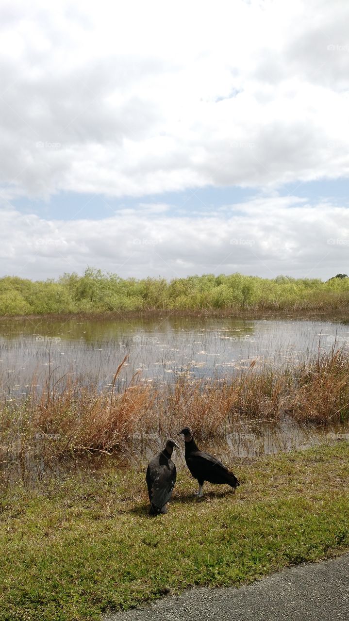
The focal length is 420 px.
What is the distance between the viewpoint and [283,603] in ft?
12.5

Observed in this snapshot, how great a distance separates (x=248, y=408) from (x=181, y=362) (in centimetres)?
672

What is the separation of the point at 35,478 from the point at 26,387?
614 centimetres

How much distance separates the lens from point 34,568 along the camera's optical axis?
4312 mm

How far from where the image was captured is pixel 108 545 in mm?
4715

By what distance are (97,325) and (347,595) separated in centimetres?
3357

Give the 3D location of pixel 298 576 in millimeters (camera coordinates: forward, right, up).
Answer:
(4156, 1236, -2658)

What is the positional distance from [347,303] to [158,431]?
140 feet

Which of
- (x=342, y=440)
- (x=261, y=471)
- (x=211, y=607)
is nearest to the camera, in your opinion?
(x=211, y=607)

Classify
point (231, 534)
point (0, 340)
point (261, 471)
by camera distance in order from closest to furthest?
point (231, 534) < point (261, 471) < point (0, 340)

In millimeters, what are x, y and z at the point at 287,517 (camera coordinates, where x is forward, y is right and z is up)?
(5207, 1408, -2589)

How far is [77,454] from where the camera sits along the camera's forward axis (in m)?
8.67

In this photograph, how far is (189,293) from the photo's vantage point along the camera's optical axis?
5631 centimetres

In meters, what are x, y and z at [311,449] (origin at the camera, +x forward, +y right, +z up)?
(8.55, 2.82, -2.85)

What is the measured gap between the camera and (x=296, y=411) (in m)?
11.2

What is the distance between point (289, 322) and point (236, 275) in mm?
29940

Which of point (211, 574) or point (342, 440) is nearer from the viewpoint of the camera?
point (211, 574)

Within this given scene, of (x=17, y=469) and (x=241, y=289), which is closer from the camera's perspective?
(x=17, y=469)

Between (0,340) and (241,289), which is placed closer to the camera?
(0,340)

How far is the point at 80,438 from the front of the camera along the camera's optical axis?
8758 millimetres

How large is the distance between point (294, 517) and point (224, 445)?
4.23 meters

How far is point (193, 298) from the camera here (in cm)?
5278

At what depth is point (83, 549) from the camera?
4.63 metres
